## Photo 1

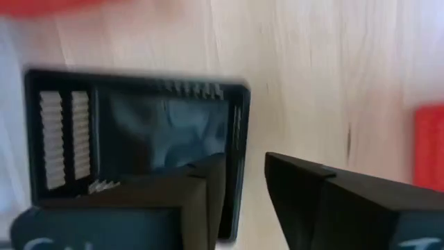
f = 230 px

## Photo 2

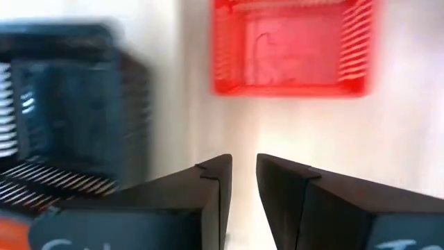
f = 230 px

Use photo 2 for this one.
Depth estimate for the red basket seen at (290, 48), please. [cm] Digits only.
26.0
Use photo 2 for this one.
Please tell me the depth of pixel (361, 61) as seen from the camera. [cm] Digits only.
24.3
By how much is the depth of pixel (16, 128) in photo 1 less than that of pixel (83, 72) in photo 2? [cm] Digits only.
11.9
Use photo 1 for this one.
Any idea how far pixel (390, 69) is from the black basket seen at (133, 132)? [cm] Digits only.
21.1
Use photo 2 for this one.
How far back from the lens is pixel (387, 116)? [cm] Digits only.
24.7
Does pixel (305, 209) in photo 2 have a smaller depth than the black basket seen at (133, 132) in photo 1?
yes
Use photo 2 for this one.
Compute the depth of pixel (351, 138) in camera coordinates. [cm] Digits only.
25.8
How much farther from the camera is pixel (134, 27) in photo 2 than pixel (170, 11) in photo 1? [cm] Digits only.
12.3
